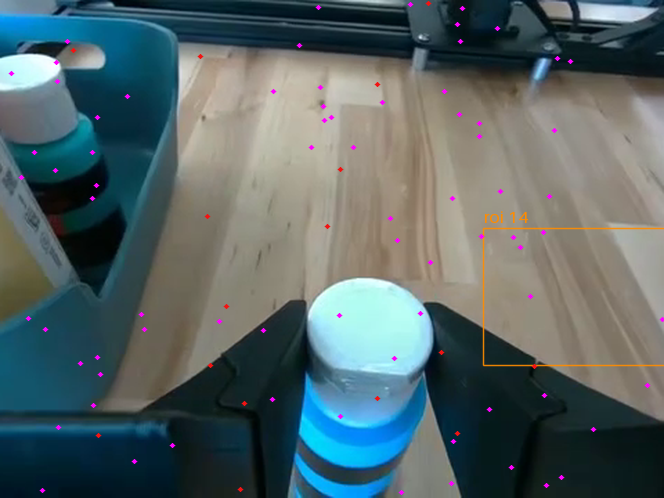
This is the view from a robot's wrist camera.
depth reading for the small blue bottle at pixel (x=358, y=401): 9.3 centimetres
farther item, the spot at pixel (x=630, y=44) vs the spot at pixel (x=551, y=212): The spot at pixel (x=630, y=44)
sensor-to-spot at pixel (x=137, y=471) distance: 3.5 centimetres
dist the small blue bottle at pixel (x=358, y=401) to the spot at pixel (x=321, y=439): 1.9 centimetres
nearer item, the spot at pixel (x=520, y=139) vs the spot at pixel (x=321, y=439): The spot at pixel (x=321, y=439)
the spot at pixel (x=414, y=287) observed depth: 22.8 centimetres
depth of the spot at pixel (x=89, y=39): 24.4 centimetres
